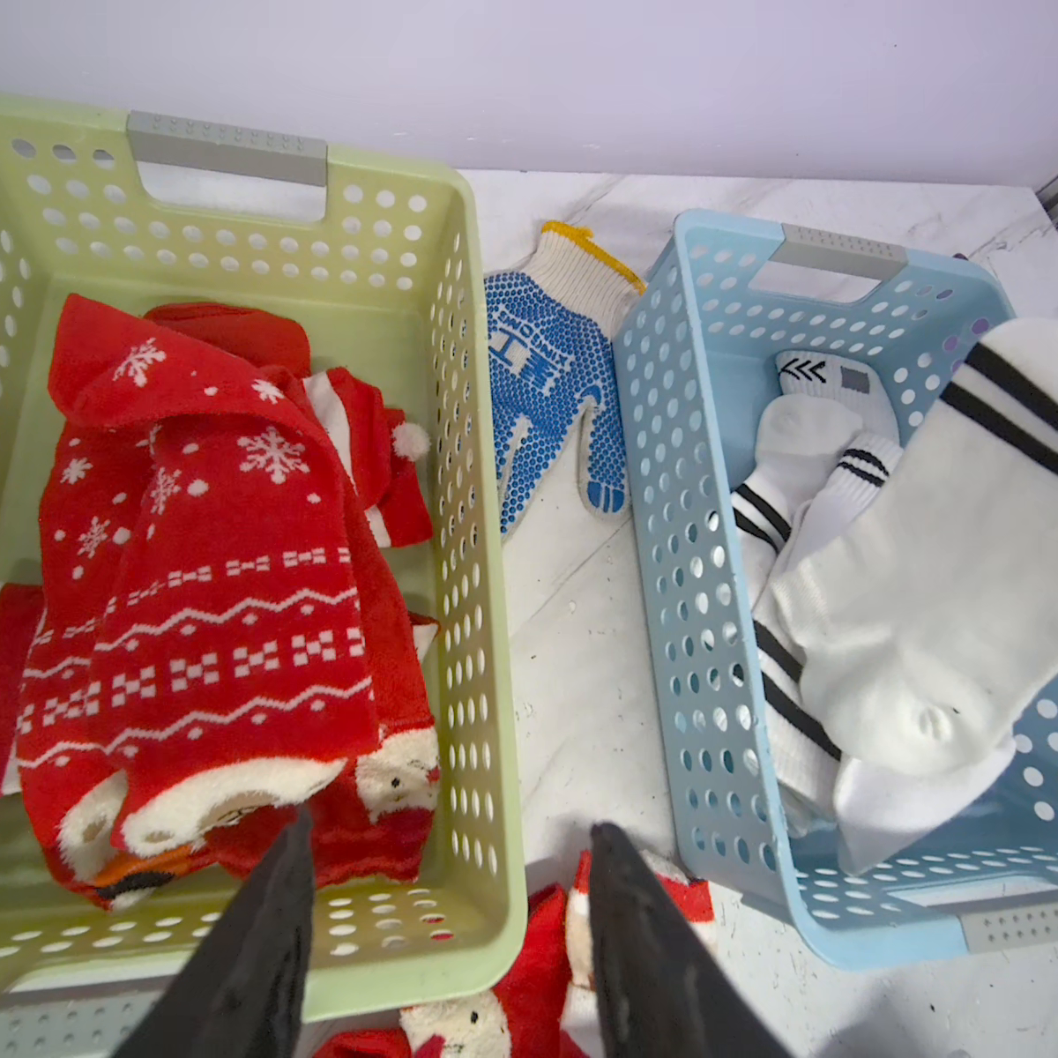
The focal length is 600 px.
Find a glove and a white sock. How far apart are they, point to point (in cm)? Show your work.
Glove: pixel (558, 302), depth ≈ 35.6 cm
White sock: pixel (829, 376), depth ≈ 36.9 cm
Offset across the image ≈ 17.5 cm
Depth offset = 36.9 - 35.6 = 1.3 cm
Distance = √(offset across the image² + depth offset²) = √(17.5² + 1.3²) = 17.5 cm
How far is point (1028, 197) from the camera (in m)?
0.53
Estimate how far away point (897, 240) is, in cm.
46.3
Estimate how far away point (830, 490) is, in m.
0.29
